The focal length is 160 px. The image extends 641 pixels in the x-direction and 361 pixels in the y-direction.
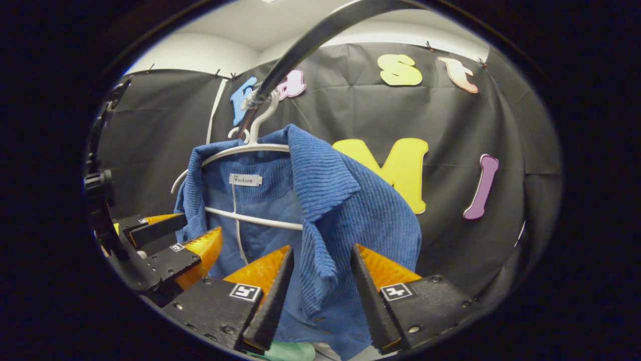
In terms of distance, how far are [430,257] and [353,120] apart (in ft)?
2.224

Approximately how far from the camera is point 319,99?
1.956 feet

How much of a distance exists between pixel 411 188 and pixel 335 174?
467 mm

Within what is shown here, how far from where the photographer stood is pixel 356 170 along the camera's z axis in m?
0.137

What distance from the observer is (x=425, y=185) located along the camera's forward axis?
0.473m

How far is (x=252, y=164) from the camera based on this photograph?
19.0 centimetres

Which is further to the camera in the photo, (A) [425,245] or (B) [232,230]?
(A) [425,245]

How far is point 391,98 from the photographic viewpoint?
50.9 centimetres

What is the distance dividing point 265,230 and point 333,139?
0.473 m

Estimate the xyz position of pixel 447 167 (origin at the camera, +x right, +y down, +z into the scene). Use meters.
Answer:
(0.452, -0.068, 0.444)

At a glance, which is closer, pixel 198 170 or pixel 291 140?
pixel 291 140

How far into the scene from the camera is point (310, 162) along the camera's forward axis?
12.6 centimetres

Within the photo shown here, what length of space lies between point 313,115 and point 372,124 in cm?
24.4

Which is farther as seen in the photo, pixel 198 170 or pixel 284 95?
pixel 284 95

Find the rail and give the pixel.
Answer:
(310, 40)

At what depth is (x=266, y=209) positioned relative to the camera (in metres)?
0.190

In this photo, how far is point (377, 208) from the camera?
13.4 centimetres

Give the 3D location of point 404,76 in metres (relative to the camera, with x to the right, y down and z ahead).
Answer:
(0.363, -0.529, 0.476)
